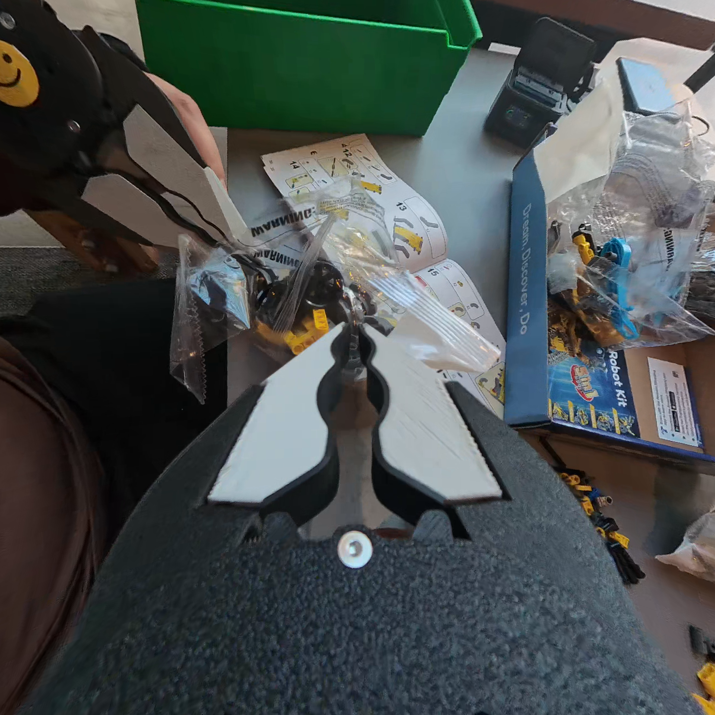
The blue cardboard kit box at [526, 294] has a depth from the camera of 28.5 cm.
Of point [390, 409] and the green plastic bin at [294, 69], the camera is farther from the green plastic bin at [294, 69].
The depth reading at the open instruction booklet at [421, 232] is 29.5 cm.
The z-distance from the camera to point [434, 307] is 16.2 cm.
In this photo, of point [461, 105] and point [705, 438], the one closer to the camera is point [705, 438].
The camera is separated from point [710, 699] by 23.9 cm.
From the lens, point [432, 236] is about 29.9 cm away.
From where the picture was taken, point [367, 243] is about 28.2 cm away.
